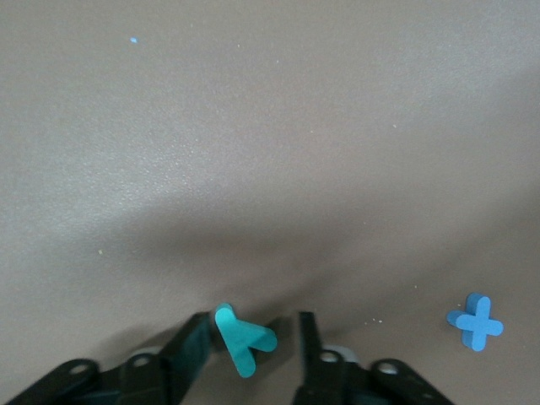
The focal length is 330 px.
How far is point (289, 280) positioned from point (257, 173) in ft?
0.180

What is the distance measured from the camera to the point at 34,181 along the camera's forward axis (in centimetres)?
13.8

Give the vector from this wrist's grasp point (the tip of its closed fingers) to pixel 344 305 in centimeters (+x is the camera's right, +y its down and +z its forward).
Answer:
(4.7, -1.2, 0.3)

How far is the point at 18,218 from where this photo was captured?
0.137 metres

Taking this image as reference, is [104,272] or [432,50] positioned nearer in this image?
[104,272]

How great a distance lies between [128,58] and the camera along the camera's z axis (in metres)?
0.146

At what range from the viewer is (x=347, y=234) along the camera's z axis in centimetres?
16.7

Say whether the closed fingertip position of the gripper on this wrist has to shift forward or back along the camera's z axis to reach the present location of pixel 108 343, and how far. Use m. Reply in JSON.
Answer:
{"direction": "back", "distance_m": 0.020}

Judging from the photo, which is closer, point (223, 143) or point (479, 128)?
point (223, 143)

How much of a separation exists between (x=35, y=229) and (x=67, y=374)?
6.6 centimetres

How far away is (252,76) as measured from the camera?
0.157m

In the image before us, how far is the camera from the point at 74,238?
141 millimetres

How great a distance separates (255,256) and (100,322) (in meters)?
0.074

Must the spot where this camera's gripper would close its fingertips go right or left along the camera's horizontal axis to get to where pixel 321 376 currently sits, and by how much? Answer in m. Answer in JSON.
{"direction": "right", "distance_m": 0.026}

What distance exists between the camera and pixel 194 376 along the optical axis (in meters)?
0.140

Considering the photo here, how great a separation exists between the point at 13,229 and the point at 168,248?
0.209 ft

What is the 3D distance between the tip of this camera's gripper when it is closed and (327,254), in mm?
54

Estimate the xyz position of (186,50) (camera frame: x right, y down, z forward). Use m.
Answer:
(-0.040, -0.073, 0.151)

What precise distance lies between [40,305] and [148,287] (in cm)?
4.4

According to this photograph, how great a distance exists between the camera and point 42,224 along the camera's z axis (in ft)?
0.456

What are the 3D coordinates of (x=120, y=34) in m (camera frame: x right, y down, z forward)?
(-0.068, -0.077, 0.145)

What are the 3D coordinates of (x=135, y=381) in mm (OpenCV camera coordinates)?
(-42, 54, 100)

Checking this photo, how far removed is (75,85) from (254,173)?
8.7cm

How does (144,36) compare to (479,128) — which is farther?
(479,128)

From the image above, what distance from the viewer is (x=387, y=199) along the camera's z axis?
0.172 meters
